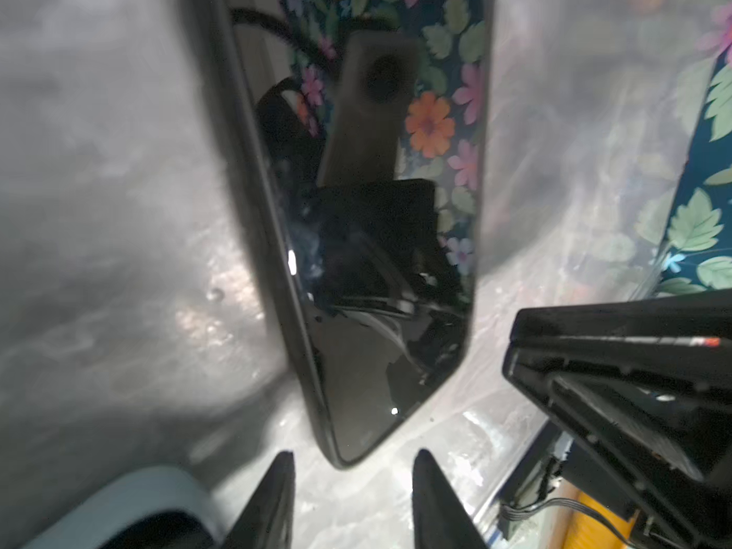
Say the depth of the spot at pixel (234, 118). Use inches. Around 2.6 in.
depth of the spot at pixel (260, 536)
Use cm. Its depth is about 6.5 cm.
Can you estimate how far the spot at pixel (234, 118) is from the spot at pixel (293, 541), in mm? That's roughly 130 mm.
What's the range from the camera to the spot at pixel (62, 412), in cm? Somewhere near 6.3 cm.
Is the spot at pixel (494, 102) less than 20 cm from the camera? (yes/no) yes
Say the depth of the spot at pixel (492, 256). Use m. About 0.158 m.
